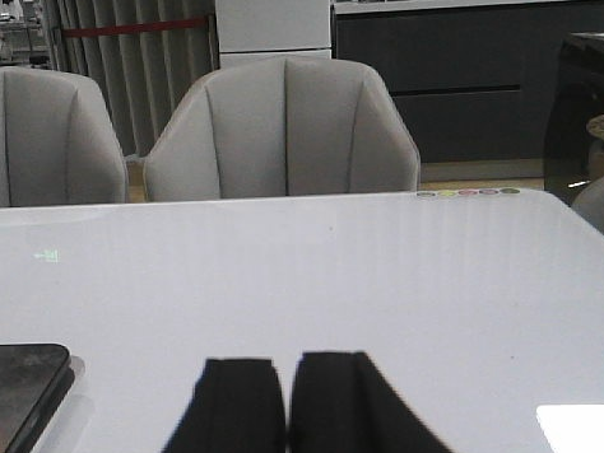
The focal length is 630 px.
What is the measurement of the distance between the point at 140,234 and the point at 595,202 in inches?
22.17

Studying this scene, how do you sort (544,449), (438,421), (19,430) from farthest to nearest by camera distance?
(438,421)
(544,449)
(19,430)

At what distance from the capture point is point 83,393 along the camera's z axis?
46.3cm

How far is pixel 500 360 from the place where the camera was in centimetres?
50.0

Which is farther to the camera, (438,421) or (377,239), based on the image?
(377,239)

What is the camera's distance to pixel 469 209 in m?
0.830

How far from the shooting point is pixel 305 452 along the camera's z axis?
0.309 ft

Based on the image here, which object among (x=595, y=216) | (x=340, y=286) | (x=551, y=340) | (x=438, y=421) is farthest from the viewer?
(x=595, y=216)

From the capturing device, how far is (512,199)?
86.3 centimetres

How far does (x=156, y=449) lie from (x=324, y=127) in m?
0.849

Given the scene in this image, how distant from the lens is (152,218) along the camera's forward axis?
838mm

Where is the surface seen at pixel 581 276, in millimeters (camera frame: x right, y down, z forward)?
(275, 50, 638)

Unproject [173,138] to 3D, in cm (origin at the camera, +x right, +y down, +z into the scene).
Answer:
(-23.4, -16.2, 113.6)

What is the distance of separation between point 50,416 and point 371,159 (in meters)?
0.809

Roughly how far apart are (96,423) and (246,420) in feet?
1.230

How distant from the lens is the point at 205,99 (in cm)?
117.6

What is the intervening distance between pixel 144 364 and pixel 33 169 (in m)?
0.829

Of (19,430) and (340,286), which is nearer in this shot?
(19,430)

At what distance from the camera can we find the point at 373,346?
1.713 feet

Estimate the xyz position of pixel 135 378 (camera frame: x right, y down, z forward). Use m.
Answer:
(-0.129, 0.118, 0.481)

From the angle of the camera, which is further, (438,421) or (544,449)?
(438,421)

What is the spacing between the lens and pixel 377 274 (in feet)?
2.151

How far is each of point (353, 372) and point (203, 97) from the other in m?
1.110
